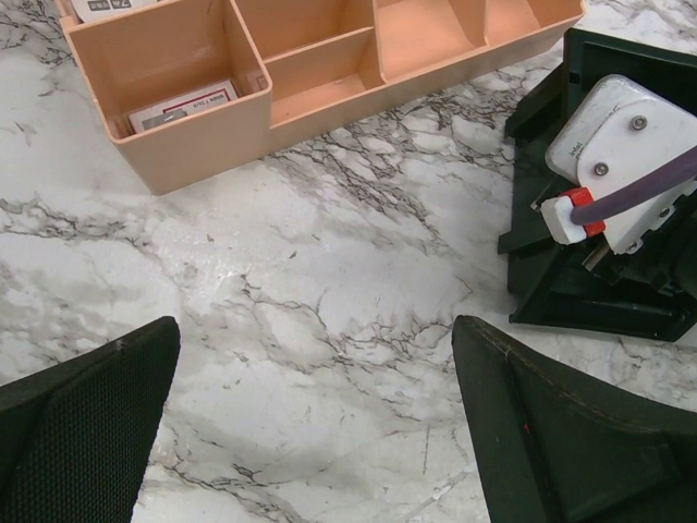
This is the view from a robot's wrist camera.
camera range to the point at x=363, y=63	12 inches
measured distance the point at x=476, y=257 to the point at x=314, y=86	7 inches
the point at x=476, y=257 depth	13 inches
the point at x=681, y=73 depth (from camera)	12 inches
